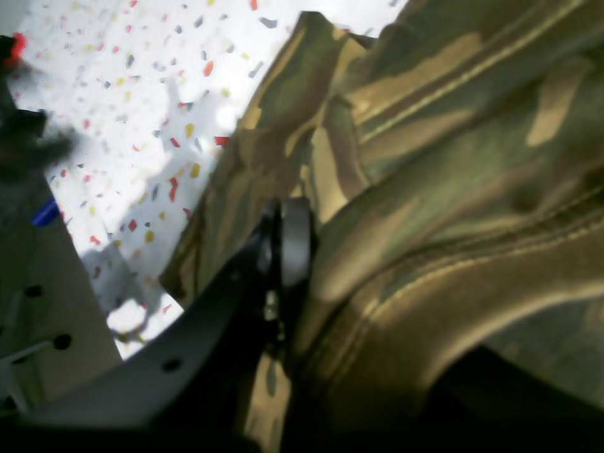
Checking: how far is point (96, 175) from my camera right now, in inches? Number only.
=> 14.3
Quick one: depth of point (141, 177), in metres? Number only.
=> 0.326
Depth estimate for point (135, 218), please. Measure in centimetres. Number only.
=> 32.0
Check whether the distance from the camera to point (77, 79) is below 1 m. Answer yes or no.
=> yes
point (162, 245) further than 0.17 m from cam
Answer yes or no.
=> yes
